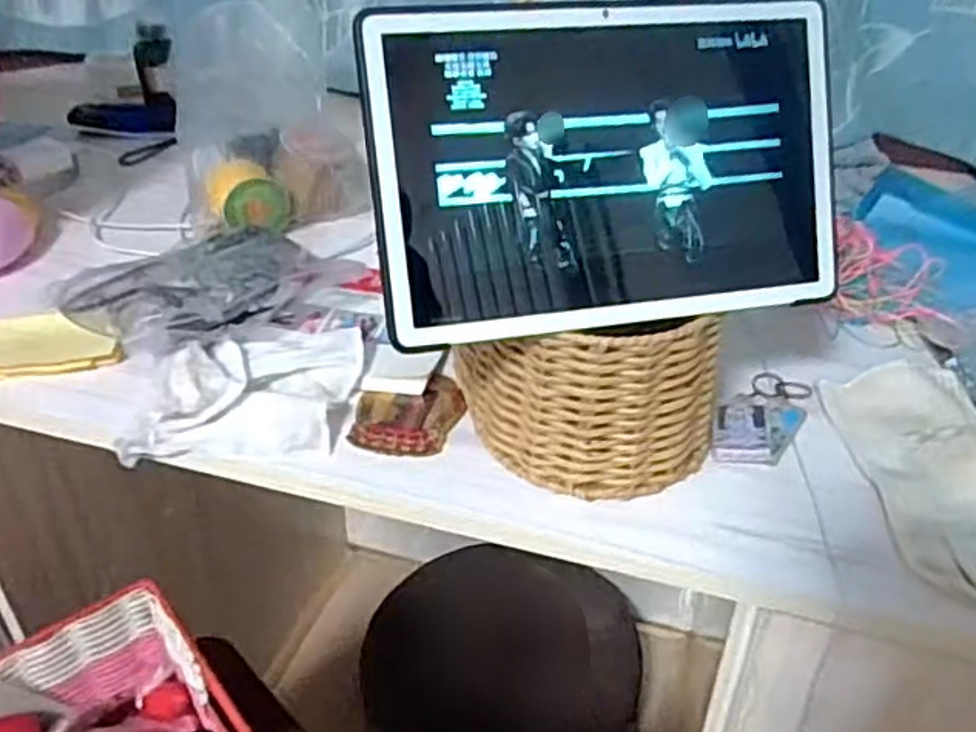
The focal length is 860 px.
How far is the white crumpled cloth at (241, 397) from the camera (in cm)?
53.4
